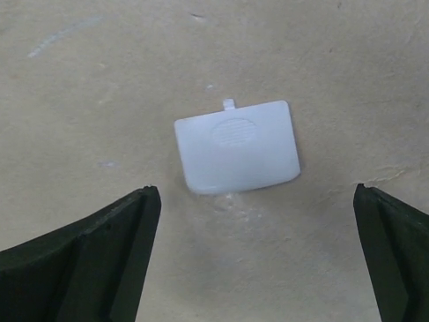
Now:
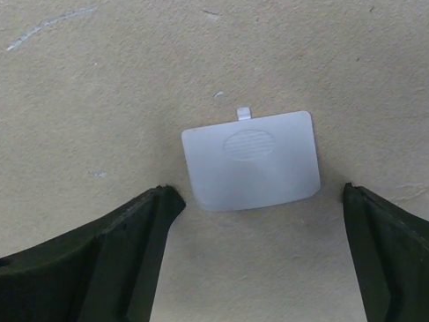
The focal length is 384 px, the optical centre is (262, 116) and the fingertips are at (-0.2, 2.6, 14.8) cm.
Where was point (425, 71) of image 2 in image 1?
[394, 58]
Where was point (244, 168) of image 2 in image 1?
[230, 153]
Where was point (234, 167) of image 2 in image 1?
[221, 153]
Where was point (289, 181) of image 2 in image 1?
[271, 164]
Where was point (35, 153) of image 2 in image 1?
[52, 147]
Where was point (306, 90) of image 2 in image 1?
[285, 80]
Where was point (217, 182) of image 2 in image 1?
[206, 167]
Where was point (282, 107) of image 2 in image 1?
[265, 96]
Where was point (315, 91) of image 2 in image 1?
[294, 81]
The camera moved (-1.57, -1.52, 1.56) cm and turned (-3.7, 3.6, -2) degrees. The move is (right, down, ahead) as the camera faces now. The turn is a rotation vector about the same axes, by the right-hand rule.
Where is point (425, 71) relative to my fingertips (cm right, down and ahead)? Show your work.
Same point in image 1: (394, 58)
Lens distortion: small
Corrected for the turn = (394, 58) rotated by (3.7, -3.6, 2) degrees = (371, 38)
Shift in x = 371 − 425 = -54 px
Pixels from centre = 371 − 262 = 109 px
Depth = (focal length × move right − pixels from centre × move ahead) ÷ shift = (384 × (-1.57) − 109 × 1.56) ÷ (-54) = (-602.88 − 170.04) ÷ (-54) = -772.92 ÷ (-54) = 14.3 cm
Right of the camera = (x − centre x) × depth ÷ focal length = (425 − 262) × 14.3 ÷ 384 = 6.1 cm
Down from the camera = (y − centre y) × depth ÷ focal length = (71 − 116) × 14.3 ÷ 384 = -1.7 cm
From the fingertips = (right, down, depth) − fingertips = (6.1, -1.7, 14.3) − (-0.2, 2.6, 14.8) = (6.3, -4.3, -0.5) cm
If I closed now, would that point be between the fingertips? no
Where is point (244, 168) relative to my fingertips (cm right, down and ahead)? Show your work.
Same point in image 1: (230, 153)
Lens distortion: small
Corrected for the turn = (230, 153) rotated by (3.7, -3.6, 2) degrees = (205, 127)
Shift in y = 127 − 168 = -41 px
Pixels from centre = 127 − 116 = 11 px
Depth = (focal length × move down − pixels from centre × move ahead) ÷ shift = (384 × (-1.52) − 11 × 1.56) ÷ (-41) = (-583.68 − 17.16) ÷ (-41) = -600.84 ÷ (-41) = 14.7 cm
Right of the camera = (x − centre x) × depth ÷ focal length = (244 − 262) × 14.7 ÷ 384 = -0.7 cm
Down from the camera = (y − centre y) × depth ÷ focal length = (168 − 116) × 14.7 ÷ 384 = 2.0 cm
From the fingertips = (right, down, depth) − fingertips = (-0.7, 2.0, 14.7) − (-0.2, 2.6, 14.8) = (-0.5, -0.6, -0.1) cm
If I closed now, would that point be between the fingertips? yes
